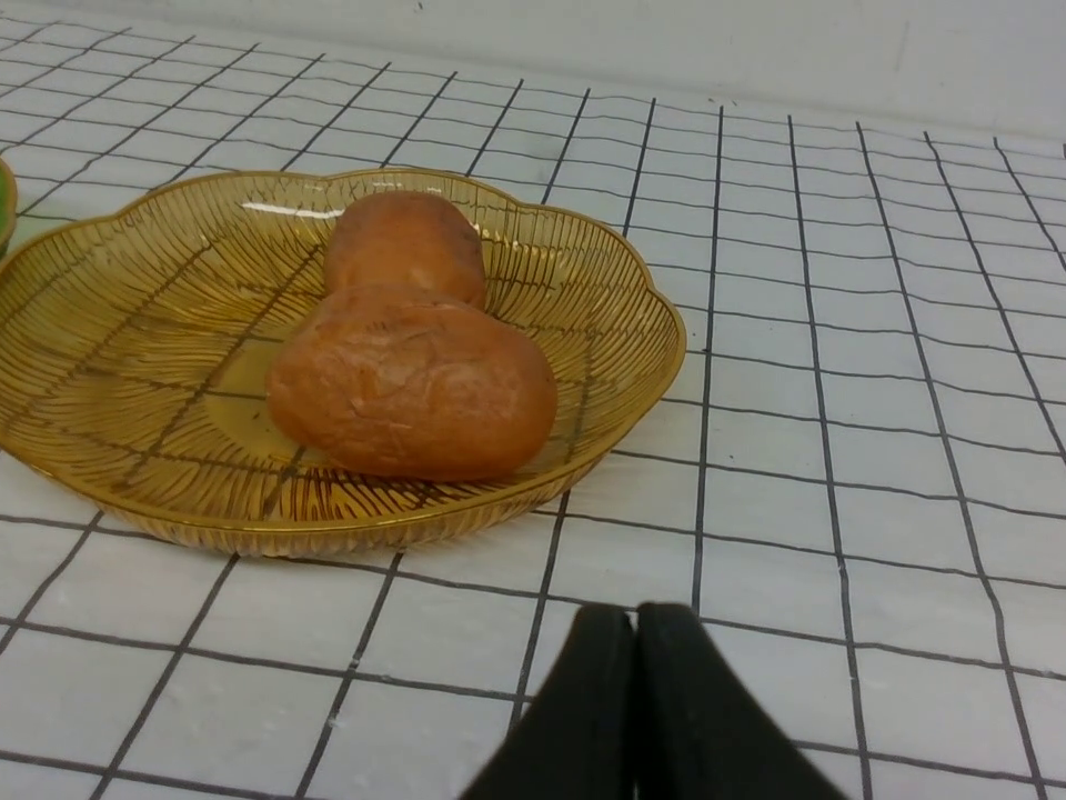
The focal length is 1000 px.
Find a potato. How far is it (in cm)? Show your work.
Position in the image: (410, 385)
Edges: (279, 353), (553, 421)
Apparent span = sqrt((553 - 279)^2 + (421 - 353)^2) = 282 px
Real span: about 9.2 cm
Distance from the camera = focal length * real span / apparent span = 1000 * 9.2 / 282 = 32.6 cm
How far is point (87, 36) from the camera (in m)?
0.707
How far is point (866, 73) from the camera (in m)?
0.712
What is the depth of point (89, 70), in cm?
65.4
